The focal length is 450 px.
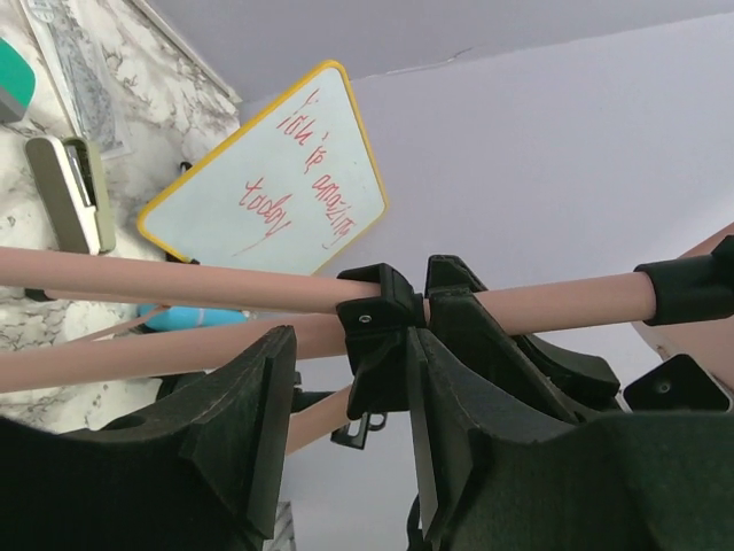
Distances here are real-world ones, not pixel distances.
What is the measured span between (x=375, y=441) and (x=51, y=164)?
2.015ft

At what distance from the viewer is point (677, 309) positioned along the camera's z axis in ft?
0.527

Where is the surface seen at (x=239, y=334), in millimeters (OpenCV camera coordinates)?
(-56, 23, 190)

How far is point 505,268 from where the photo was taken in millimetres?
750

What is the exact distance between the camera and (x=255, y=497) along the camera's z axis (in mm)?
99

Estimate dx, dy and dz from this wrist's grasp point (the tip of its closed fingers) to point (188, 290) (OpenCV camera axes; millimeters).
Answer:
(-55, -15, 3)

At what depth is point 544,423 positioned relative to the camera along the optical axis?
71 mm

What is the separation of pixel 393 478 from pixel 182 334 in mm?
660

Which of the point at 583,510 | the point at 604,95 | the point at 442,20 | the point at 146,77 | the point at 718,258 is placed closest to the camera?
the point at 583,510

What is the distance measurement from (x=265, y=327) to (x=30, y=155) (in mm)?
313

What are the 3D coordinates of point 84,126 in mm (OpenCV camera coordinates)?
(-274, -147, 425)

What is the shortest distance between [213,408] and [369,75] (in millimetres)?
832

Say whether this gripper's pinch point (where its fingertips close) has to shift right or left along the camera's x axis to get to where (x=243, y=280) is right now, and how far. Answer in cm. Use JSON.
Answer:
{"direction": "left", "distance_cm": 3.7}

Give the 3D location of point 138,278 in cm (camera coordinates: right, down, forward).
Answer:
(-7.8, -0.1, 15.0)

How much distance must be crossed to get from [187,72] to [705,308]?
0.692 m

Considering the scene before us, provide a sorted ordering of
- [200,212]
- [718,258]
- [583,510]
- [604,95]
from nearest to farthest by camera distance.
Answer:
[583,510] → [718,258] → [200,212] → [604,95]

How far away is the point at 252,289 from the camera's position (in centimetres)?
15.5

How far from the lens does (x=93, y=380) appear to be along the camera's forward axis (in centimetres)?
19.4

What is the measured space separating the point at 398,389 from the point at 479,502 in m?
0.109

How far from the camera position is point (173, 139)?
0.586m

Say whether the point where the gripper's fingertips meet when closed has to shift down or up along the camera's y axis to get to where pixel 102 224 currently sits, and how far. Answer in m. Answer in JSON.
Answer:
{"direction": "up", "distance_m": 0.070}

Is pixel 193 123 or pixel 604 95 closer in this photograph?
pixel 193 123

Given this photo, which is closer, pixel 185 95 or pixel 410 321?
pixel 410 321

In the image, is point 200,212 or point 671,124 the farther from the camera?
point 671,124

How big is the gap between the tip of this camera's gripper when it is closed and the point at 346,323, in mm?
13

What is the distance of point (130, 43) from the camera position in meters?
0.519

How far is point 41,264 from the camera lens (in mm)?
146
